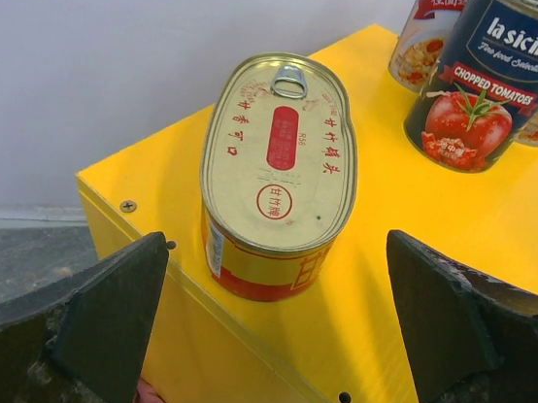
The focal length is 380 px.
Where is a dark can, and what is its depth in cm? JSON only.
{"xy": [515, 46], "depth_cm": 20.1}
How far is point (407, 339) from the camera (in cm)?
12.4
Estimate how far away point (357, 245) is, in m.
0.20
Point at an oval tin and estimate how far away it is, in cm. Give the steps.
Position in the image: (280, 155)
Opposite edges: (201, 176), (355, 176)
Size in pixels = 355 - 201 = 154 px
True size ~ 7.0 cm
Distance from the camera = focal length * true size / size in pixels = 380 * 7.0 / 154 = 17.3 cm
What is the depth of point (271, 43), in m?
0.42
